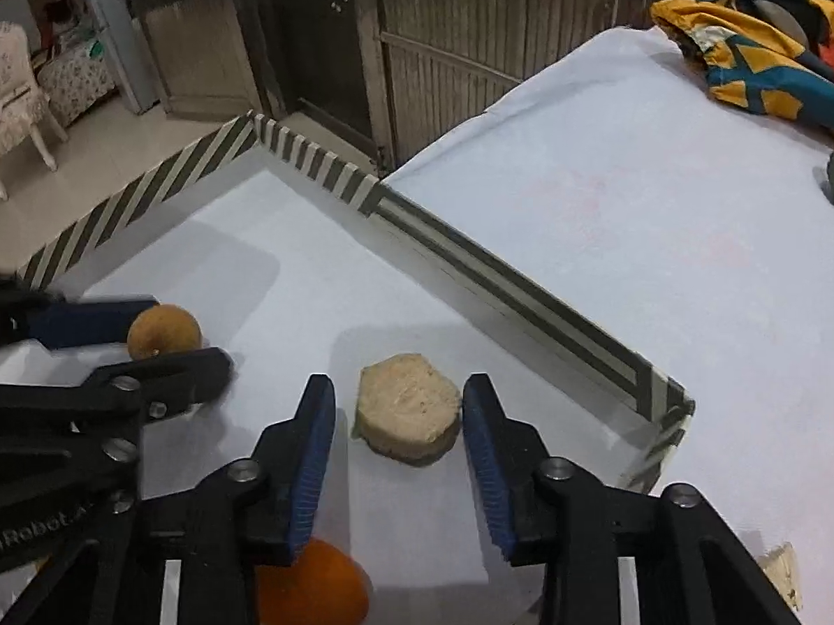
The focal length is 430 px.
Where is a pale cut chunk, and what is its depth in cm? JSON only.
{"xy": [408, 406], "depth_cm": 11.5}
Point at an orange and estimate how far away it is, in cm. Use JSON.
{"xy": [316, 602], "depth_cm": 7.8}
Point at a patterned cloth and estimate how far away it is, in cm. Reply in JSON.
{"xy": [79, 75], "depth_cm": 214.6}
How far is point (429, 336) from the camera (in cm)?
15.0
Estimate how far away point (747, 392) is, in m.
0.119
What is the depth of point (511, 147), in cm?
22.1
